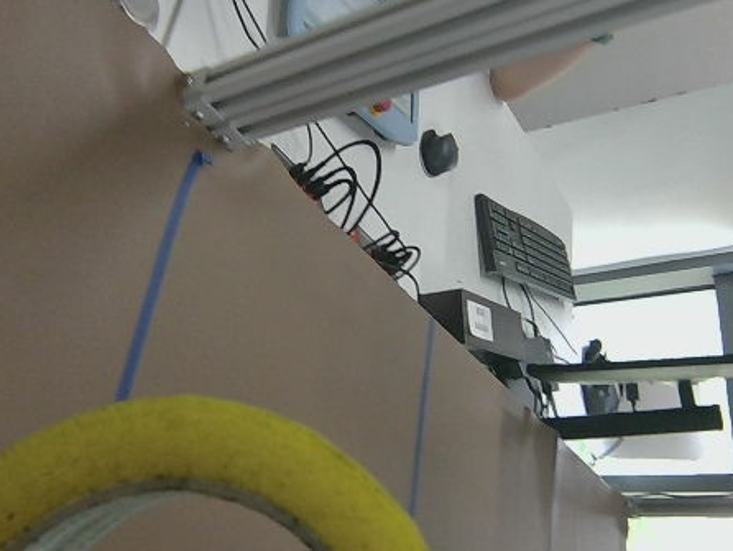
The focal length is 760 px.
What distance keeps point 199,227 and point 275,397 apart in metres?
0.159

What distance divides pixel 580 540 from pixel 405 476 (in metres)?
0.562

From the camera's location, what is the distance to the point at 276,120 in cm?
59.6

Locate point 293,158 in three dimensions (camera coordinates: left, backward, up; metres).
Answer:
(0.085, -0.879, 0.135)

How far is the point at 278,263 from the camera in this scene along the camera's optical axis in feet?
2.215

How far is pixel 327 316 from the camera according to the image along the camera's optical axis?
0.728 m

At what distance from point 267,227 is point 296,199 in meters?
0.057

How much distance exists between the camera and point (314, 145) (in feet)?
3.018

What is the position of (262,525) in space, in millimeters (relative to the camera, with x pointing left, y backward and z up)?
(83, -613, -200)

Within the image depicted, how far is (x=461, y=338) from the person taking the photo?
1077 mm

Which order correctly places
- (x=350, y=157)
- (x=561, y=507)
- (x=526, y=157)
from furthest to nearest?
(x=526, y=157), (x=561, y=507), (x=350, y=157)

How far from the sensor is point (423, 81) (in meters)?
0.530

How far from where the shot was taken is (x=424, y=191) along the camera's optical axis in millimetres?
1183

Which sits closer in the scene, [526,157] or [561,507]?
[561,507]

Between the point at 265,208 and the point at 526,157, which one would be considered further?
the point at 526,157

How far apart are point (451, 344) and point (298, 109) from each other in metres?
0.451

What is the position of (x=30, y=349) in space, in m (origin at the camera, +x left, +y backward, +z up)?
(0.203, -0.460, -0.045)

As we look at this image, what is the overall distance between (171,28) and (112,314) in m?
0.357

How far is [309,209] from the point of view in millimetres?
728

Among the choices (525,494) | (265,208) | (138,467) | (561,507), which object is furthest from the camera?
(561,507)

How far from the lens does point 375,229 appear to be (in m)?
1.013

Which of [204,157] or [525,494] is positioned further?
[525,494]

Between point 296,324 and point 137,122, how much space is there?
0.753 ft
